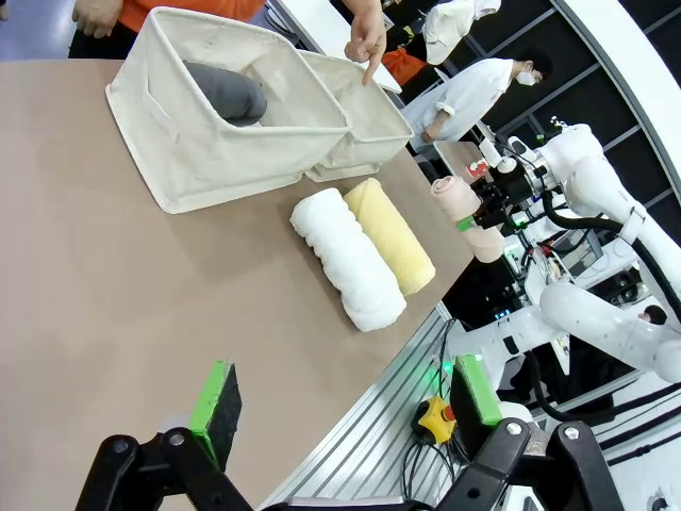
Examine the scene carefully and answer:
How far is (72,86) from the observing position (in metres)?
0.373

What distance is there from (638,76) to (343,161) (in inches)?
143.60

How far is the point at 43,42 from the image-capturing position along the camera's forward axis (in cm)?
114.3

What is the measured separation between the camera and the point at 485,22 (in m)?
3.201

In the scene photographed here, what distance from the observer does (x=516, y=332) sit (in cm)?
89.8

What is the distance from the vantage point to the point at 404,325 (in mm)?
649

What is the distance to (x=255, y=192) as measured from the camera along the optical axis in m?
0.533

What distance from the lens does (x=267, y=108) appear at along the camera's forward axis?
2.010 feet

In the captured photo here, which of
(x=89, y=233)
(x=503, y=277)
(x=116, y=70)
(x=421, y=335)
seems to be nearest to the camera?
(x=89, y=233)

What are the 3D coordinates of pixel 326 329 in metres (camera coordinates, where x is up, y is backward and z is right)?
(-0.090, -0.509, -0.018)

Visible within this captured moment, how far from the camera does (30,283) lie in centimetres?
26.0

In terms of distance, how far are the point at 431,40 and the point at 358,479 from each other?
2.697 metres

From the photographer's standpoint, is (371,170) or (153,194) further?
(371,170)

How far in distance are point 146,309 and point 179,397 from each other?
0.297 feet

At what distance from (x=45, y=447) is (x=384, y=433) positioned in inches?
23.86

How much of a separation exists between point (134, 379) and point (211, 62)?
1.509 ft

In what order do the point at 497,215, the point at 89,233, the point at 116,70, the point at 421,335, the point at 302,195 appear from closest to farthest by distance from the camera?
1. the point at 89,233
2. the point at 116,70
3. the point at 302,195
4. the point at 497,215
5. the point at 421,335

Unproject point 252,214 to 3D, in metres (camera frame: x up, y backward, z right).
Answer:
(0.064, -0.515, -0.118)

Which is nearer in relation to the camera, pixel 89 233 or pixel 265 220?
pixel 89 233

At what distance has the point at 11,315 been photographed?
0.236 meters

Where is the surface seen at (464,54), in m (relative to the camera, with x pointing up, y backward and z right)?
(2.152, -3.476, 1.301)

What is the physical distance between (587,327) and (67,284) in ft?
3.079

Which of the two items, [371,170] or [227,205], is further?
[371,170]
